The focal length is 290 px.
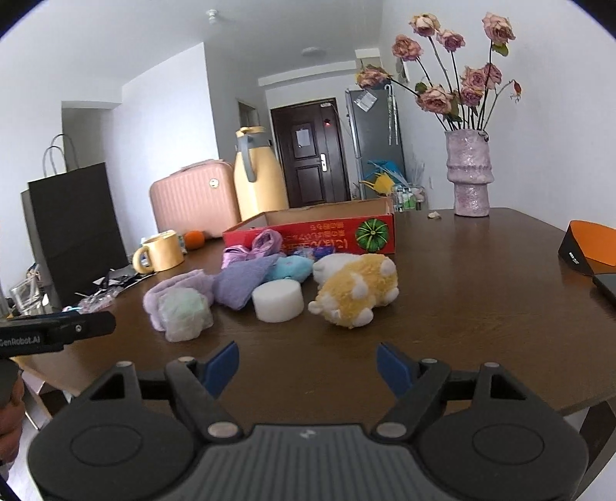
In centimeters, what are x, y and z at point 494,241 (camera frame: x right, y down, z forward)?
(36.4, -6.9, 47.6)

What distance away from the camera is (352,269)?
0.999 feet

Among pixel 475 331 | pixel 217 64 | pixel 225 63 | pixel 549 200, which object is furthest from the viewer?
pixel 225 63

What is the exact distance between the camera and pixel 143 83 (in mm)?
2531

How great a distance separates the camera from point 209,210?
0.820m

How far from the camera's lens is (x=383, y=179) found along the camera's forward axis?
8.936 ft

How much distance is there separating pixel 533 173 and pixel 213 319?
87.0 centimetres

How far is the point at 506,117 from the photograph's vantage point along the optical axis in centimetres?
65.3

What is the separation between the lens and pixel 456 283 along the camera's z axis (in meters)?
0.345

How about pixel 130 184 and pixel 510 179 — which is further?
pixel 130 184

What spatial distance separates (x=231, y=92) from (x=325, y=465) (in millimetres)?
4025

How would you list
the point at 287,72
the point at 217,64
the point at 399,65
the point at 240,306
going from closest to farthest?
the point at 240,306, the point at 399,65, the point at 217,64, the point at 287,72

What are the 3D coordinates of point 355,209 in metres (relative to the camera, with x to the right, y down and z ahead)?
(0.115, -0.166, 0.693)

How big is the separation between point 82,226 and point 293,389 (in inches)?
27.26

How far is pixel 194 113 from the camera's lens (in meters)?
2.634

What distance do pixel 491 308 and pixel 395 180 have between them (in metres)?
2.598

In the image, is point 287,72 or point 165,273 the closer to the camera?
point 165,273

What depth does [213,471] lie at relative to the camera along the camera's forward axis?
0.043 metres

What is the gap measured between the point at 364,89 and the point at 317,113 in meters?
1.907

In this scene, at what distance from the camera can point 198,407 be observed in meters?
0.068

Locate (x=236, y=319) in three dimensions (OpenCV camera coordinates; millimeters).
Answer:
(-92, 54, 354)

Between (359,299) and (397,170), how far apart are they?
8.902 ft

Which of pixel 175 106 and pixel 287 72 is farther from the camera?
pixel 287 72
